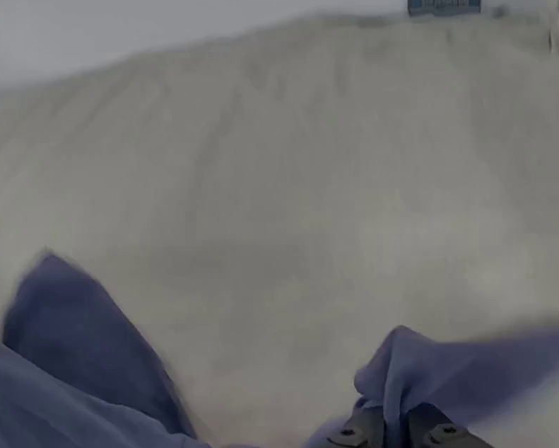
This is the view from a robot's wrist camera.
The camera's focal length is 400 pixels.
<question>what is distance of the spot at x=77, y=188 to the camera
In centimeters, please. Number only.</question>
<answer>46.8</answer>
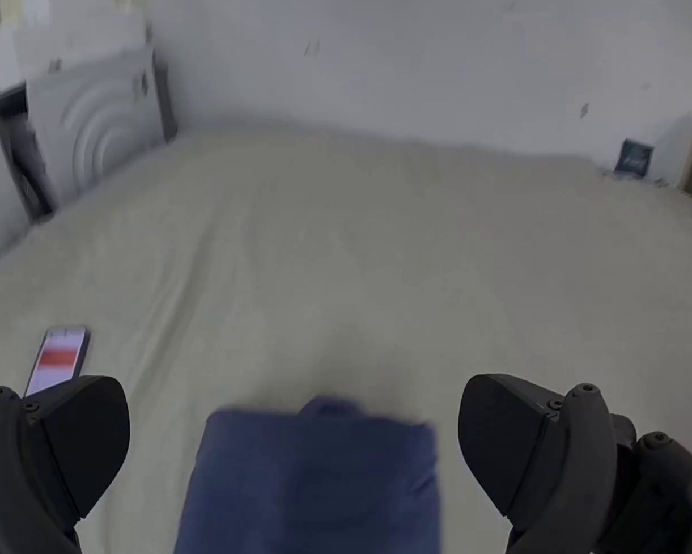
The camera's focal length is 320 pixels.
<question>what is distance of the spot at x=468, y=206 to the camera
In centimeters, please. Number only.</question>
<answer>65.4</answer>
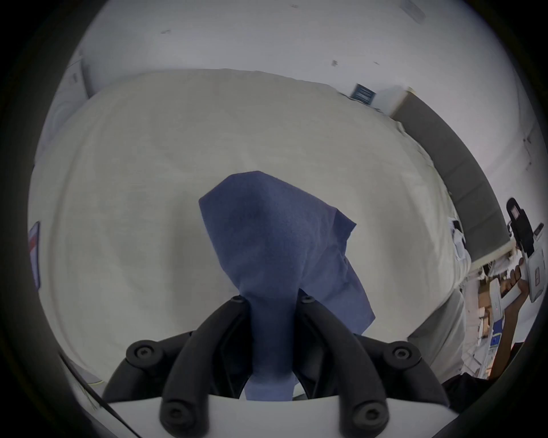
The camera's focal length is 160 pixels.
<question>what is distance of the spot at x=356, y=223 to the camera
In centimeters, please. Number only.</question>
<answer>28.4</answer>
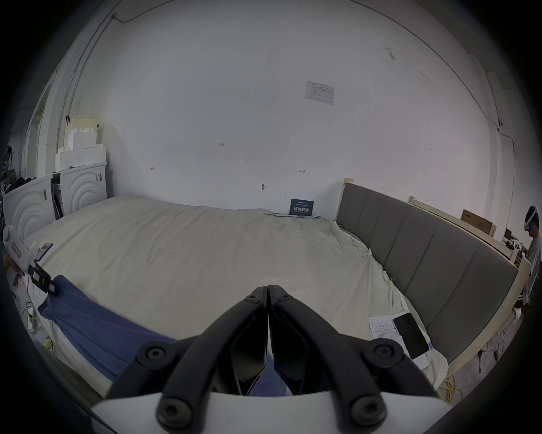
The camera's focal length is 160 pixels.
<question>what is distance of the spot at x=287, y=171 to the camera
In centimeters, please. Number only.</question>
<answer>114.0</answer>
